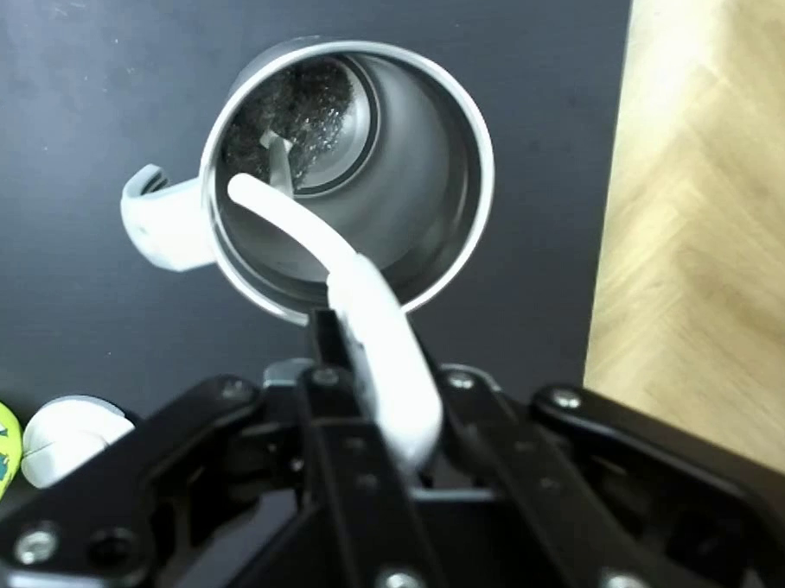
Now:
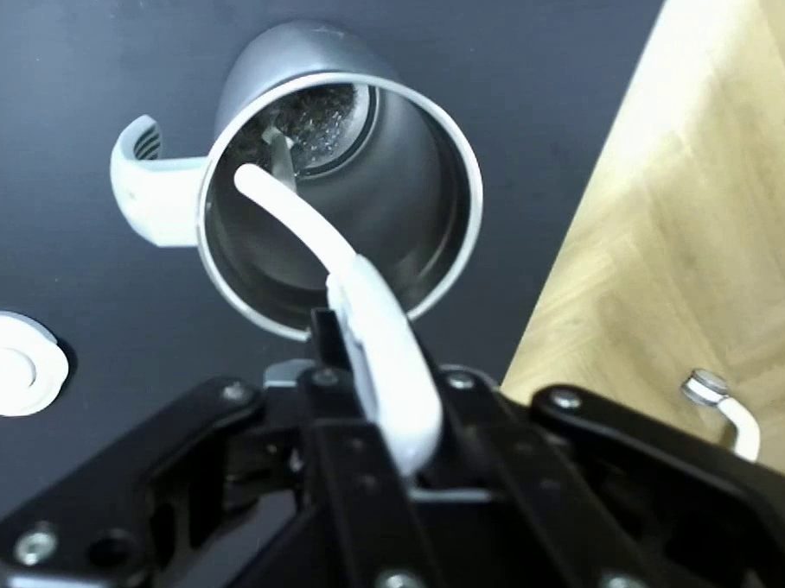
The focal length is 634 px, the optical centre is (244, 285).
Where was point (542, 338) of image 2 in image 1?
[625, 310]
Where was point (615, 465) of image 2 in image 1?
on the gripper
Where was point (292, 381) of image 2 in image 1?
on the gripper
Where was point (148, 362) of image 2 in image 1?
hidden
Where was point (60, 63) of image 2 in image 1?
[68, 145]
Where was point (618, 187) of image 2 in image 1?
[660, 136]
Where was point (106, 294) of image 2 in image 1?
[161, 356]
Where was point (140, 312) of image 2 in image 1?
[198, 366]
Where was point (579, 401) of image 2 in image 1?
on the gripper
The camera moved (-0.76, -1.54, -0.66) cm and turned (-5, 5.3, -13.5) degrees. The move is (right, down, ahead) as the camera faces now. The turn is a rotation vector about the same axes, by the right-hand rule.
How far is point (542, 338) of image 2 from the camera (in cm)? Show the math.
Same point in image 1: (625, 310)
Lens distortion: small
Corrected for the turn = (625, 310) rotated by (5, -5.3, 13.5) degrees = (539, 332)
Parallax in y = 332 - 338 = -6 px, too small to triangulate
Estimated depth ~ 128.3 cm
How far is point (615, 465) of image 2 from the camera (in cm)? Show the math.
Same point in image 1: it moves with the camera, so can't triangulate
Estimated depth ~ 10.9 cm
